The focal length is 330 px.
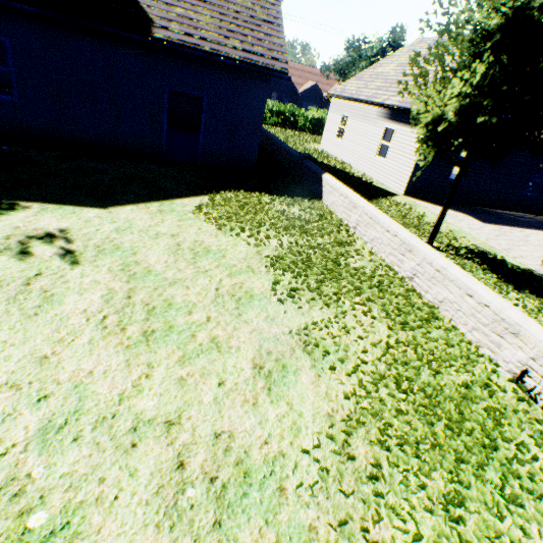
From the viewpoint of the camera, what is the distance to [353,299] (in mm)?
5515

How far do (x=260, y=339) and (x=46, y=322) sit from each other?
2477mm

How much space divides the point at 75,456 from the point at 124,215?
497 cm

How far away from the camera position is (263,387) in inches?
144

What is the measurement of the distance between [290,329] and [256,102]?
9063 mm

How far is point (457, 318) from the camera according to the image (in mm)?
5406

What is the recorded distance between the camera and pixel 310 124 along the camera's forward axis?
29.9 m

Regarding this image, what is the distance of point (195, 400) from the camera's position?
3359 mm

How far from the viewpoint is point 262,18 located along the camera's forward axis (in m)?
10.8

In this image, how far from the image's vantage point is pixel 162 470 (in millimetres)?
2761

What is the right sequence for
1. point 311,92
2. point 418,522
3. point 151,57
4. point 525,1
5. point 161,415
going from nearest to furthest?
point 418,522 < point 161,415 < point 525,1 < point 151,57 < point 311,92

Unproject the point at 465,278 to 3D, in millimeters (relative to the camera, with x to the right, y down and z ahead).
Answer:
(3257, 112, 5326)

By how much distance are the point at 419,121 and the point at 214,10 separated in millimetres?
7479

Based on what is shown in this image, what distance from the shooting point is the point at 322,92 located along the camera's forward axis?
179 ft

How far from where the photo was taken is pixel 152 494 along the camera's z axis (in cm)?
260

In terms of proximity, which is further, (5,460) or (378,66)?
(378,66)

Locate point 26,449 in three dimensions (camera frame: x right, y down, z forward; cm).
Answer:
(-190, 139, 272)

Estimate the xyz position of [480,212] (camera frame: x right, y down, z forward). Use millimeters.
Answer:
(9667, -2746, 14479)

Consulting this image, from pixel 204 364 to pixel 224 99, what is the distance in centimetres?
958

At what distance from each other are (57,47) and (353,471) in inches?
471

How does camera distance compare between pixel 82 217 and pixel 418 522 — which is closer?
pixel 418 522

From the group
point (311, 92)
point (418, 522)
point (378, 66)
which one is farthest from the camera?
point (311, 92)

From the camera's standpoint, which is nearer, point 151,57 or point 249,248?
point 249,248
